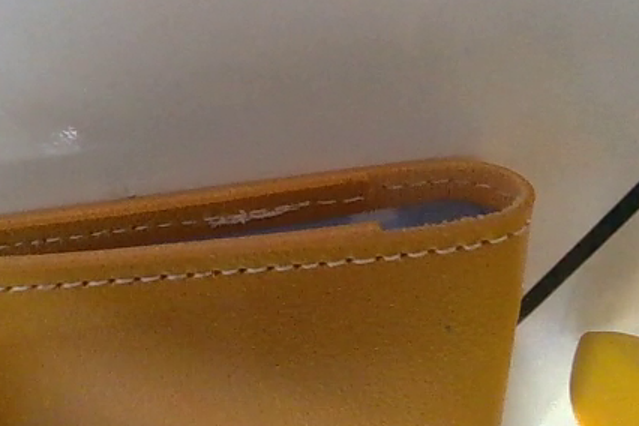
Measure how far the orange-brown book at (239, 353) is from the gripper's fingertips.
Roughly 2.2 centimeters.
